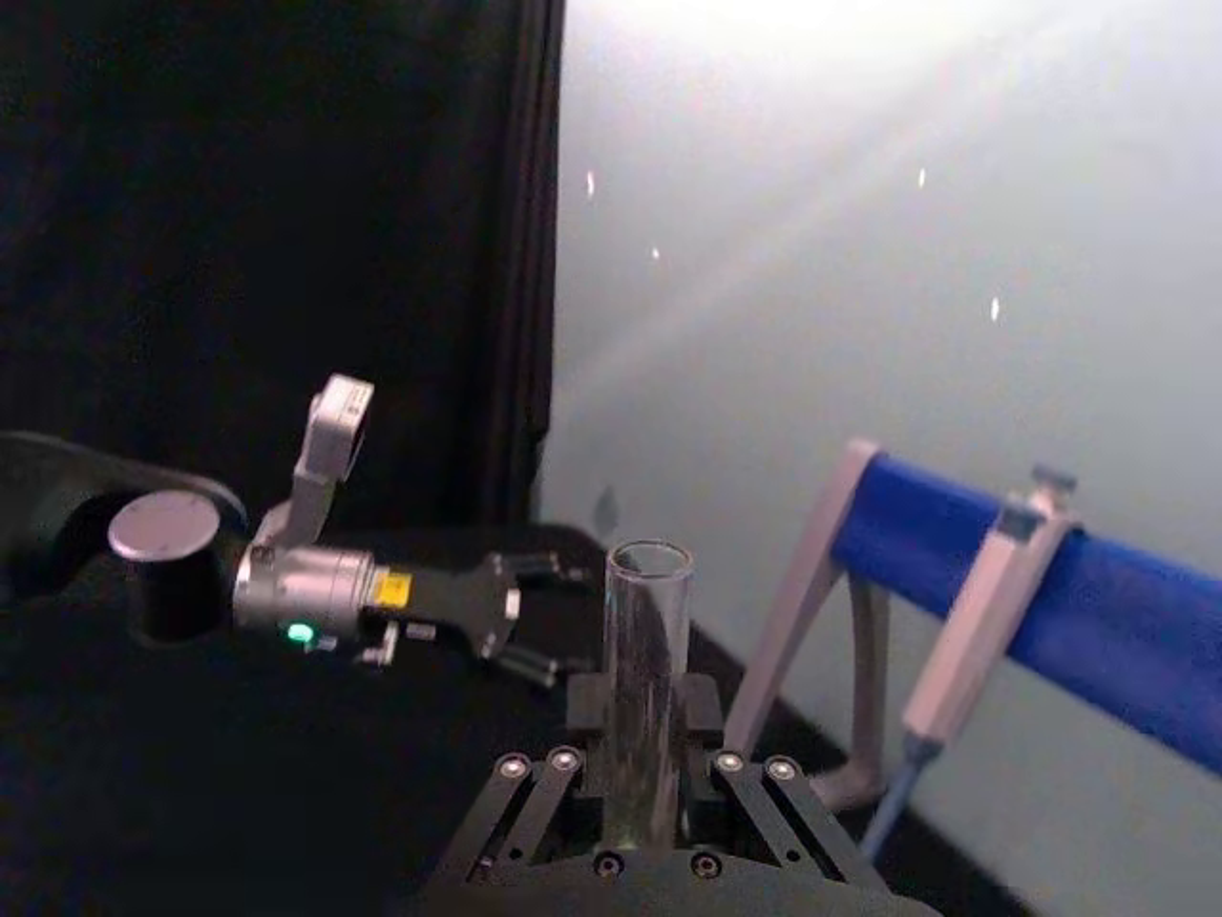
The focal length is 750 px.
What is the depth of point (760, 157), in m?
0.694
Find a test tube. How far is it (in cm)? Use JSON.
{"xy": [646, 621], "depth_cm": 13.7}
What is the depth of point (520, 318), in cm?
109.6
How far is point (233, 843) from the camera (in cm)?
44.9
